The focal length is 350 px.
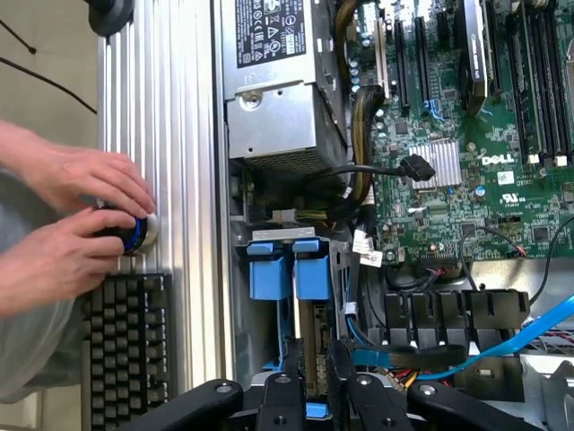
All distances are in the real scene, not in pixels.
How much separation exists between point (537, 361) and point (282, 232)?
19.7 centimetres

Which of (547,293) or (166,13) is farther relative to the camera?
(166,13)

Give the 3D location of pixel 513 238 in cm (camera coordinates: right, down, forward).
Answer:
(20.8, 1.7, 32.0)

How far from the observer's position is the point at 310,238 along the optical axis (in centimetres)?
23.7

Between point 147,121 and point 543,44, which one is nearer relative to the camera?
point 543,44

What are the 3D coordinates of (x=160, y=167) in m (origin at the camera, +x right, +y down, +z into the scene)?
(-0.168, -0.069, 0.468)

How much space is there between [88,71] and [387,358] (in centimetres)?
189.2

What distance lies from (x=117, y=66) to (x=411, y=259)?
0.472 m

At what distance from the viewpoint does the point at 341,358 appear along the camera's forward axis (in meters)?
0.121

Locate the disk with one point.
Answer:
[309, 347]

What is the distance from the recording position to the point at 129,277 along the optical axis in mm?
436

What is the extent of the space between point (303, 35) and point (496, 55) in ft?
0.693

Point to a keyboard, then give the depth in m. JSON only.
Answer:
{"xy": [126, 349], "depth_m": 0.419}

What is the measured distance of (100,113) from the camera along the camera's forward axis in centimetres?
50.2

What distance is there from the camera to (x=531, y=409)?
9.39 inches

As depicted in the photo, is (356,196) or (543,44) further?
(543,44)

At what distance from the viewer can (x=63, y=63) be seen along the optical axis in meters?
1.676

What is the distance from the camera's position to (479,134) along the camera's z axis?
1.099 feet

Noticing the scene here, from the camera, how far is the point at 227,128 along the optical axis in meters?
0.252
